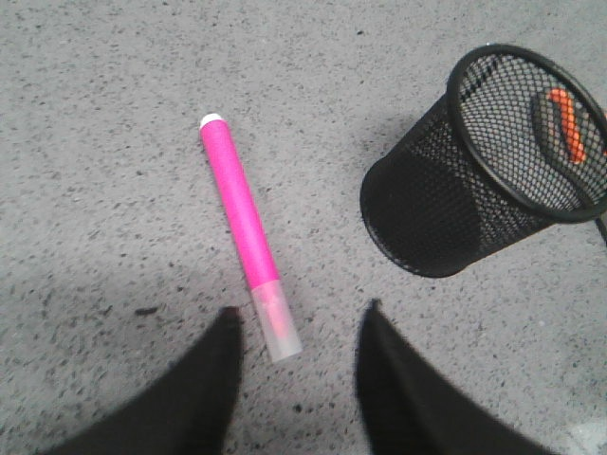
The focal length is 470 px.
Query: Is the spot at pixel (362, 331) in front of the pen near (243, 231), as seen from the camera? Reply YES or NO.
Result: YES
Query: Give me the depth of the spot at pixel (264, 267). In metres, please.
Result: 0.226 m.
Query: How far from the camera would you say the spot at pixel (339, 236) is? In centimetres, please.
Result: That's 26.3 cm.
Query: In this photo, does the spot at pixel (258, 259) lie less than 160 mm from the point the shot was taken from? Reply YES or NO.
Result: NO
